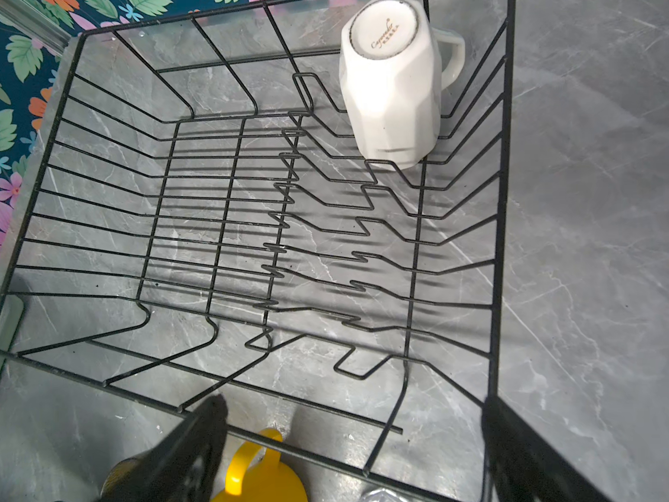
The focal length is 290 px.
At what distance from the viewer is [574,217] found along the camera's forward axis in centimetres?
25.1

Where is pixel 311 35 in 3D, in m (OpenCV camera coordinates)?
(-0.030, -0.270, 0.384)

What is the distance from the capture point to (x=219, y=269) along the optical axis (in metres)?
0.352

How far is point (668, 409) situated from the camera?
0.211m

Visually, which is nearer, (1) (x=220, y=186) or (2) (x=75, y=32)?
(1) (x=220, y=186)

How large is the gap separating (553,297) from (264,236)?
30.0 centimetres

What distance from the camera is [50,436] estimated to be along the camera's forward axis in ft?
1.371

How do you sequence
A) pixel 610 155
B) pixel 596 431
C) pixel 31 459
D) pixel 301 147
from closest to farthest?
1. pixel 596 431
2. pixel 610 155
3. pixel 301 147
4. pixel 31 459

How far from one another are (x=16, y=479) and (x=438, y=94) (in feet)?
2.217

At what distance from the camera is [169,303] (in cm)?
38.8

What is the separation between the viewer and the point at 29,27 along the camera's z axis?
0.573 meters

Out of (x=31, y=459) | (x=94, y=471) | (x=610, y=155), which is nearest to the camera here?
(x=610, y=155)

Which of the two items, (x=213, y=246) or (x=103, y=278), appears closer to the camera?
(x=213, y=246)

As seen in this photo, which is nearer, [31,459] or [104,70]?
[31,459]

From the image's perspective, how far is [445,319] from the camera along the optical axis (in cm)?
27.4

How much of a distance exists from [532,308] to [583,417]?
3.37 inches

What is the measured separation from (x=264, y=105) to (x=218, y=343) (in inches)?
11.39

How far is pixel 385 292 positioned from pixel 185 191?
0.999 ft

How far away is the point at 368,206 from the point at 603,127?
0.227 m

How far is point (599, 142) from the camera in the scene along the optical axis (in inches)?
9.94

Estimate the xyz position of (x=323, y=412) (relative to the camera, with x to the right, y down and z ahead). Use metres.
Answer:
(-0.010, 0.153, 0.301)

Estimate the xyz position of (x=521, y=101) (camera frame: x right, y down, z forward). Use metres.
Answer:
(0.189, -0.141, 0.281)

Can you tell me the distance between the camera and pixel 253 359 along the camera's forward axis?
335mm
